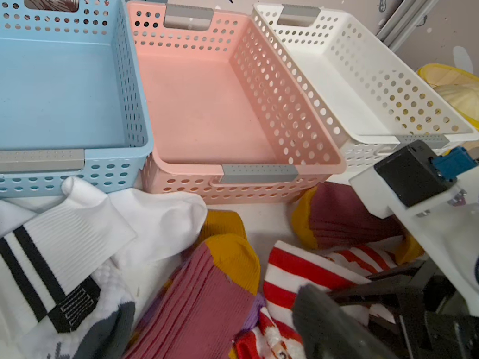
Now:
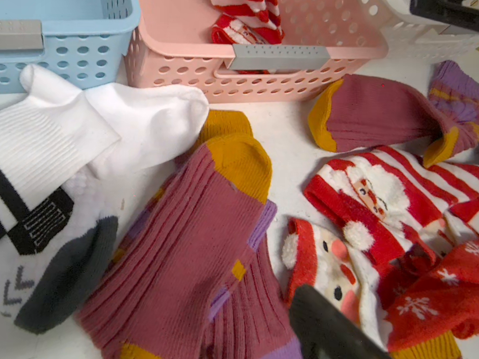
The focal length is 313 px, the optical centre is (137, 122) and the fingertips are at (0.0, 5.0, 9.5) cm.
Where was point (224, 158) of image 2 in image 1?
[221, 254]
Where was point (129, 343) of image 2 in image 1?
out of view
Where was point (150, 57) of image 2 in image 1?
[160, 173]
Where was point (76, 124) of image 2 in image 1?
[103, 223]
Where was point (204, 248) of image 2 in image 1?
[205, 333]
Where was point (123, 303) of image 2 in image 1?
out of view
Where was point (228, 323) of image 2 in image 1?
out of view
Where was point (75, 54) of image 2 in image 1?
[104, 169]
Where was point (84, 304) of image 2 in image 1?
out of view
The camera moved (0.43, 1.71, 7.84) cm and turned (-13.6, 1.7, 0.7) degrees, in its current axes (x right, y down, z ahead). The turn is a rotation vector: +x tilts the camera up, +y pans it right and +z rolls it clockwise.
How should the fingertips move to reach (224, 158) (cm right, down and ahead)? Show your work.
Same point in image 1: (221, 254)
Lens distortion: small
Without the rotation = (221, 254) rotated by (13.6, -1.7, -0.7) degrees = (207, 172)
Shift in x = 207 - 224 = -17 px
Pixels from centre = 207 - 137 = 70 px
Depth = (focal length × move right - pixels from centre × move ahead) / shift = (313 × 0.43 - 70 × 7.84) / (-17) = (134.59 - 548.8) / (-17) = -414.21 / (-17) = 24.4 cm
Right of the camera ≈ 6.8 cm
Down from the camera ≈ 2.6 cm
Offset = (right, down, depth) - fingertips = (6.8, 2.6, 24.4) - (0.0, 5.0, 9.5) = (6.8, -2.4, 14.9) cm
If I closed now, would that point be between the fingertips? no
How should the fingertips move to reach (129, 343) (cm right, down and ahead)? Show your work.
Same point in image 1: out of view, so can't triangulate
Depth ≈ 17.5 cm
Right of the camera ≈ -0.5 cm
Down from the camera ≈ 11.6 cm
Offset = (right, down, depth) - fingertips = (-0.5, 11.6, 17.5) - (0.0, 5.0, 9.5) = (-0.5, 6.6, 8.0) cm
If I closed now, would that point be between the fingertips? no
